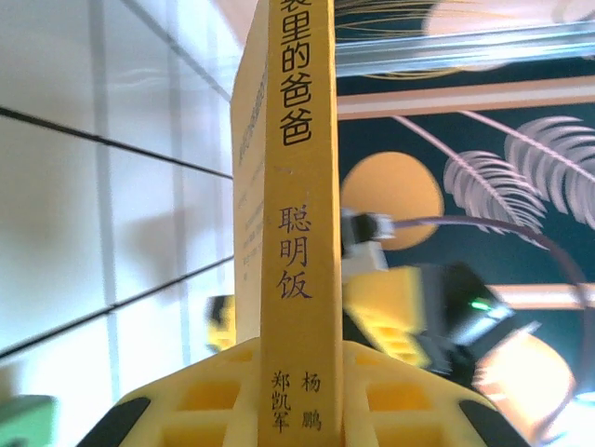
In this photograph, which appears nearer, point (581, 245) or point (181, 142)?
point (181, 142)

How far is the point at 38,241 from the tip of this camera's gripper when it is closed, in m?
0.143

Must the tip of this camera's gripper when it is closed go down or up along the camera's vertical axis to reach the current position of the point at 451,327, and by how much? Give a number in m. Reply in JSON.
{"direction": "down", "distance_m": 0.046}

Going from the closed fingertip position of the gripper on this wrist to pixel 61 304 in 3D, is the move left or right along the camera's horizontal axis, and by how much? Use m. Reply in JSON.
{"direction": "left", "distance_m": 0.117}

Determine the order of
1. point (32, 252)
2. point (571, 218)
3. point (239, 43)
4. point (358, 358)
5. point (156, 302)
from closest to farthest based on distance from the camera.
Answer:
point (358, 358) → point (32, 252) → point (156, 302) → point (239, 43) → point (571, 218)

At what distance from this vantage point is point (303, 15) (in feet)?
0.264

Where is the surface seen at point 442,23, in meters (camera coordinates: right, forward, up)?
(0.232, 0.574, 0.317)

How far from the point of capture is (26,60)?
163mm

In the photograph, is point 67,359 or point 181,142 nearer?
point 67,359

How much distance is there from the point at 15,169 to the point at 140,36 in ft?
0.497

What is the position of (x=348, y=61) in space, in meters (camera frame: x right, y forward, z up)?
(0.092, 0.643, 0.287)

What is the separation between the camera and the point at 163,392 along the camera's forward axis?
66 millimetres

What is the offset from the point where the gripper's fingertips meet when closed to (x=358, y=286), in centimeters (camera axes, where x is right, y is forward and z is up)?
(2.9, 8.6, 0.5)

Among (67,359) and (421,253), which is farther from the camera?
(421,253)

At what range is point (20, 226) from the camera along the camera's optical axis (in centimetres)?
15.8

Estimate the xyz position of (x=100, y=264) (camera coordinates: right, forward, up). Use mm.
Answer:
(-112, 211, -23)

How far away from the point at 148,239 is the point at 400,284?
178mm

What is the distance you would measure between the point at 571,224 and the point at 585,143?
13.9cm

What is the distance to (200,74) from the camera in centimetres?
37.3

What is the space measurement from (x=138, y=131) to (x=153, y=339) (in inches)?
5.84

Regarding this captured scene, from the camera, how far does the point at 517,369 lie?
65.3 centimetres

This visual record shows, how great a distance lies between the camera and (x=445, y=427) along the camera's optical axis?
0.058 metres

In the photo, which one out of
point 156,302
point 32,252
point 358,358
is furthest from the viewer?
point 156,302

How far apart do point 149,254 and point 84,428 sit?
0.112 meters

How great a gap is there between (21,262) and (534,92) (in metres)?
0.748

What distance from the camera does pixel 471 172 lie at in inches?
25.49

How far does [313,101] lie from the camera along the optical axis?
0.074m
